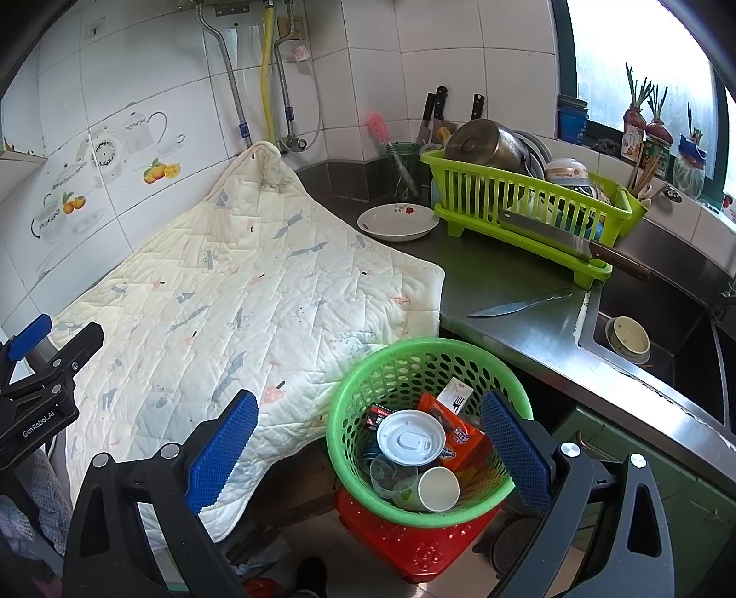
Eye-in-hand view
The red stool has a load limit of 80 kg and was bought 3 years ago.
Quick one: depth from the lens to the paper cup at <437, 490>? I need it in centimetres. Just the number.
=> 32.5
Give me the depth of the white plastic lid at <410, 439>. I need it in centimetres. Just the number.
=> 36.6
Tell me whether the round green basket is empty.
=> No, it isn't.
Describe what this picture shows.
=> A kitchen corner with a quilted white cloth, a metal counter with a green dish rack and knives beside a sink, and a round green basket of packaging and cups on a red stool, seen between open gripper jaws.
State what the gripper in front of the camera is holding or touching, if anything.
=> The gripper's jaws are open and don't appear to be holding anything.
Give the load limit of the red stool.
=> 80 kg
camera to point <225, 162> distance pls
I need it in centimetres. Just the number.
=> 59.5
